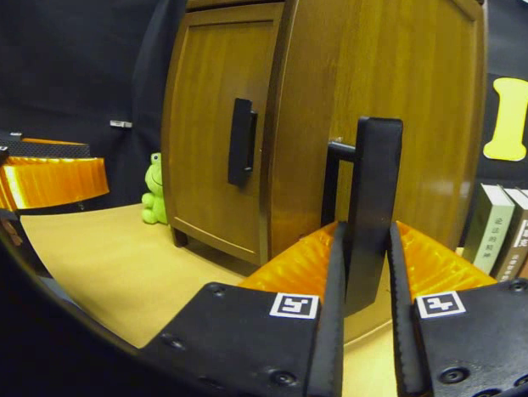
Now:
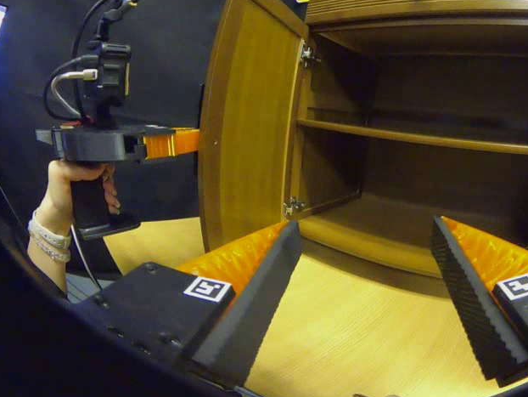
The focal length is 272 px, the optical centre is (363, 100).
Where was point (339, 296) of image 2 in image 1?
hidden
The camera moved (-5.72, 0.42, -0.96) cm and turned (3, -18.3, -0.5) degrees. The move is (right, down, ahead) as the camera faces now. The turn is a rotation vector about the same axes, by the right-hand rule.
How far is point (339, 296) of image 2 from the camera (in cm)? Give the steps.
Same point in image 1: hidden, so can't triangulate
Depth by eye ≈ 40.3 cm
